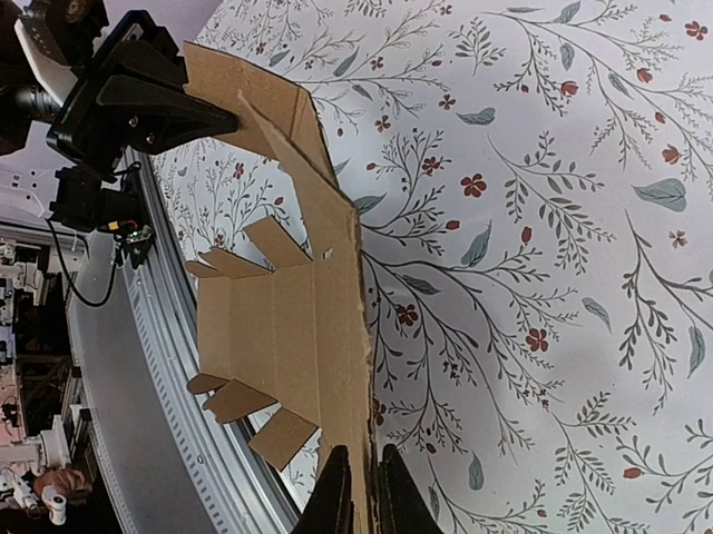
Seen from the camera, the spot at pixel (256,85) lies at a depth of 15cm.
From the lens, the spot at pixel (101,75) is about 16cm away.
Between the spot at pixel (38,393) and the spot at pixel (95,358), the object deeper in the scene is the spot at pixel (38,393).
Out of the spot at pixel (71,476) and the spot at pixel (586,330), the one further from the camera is the spot at pixel (71,476).
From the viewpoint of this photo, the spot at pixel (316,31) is 34cm away.
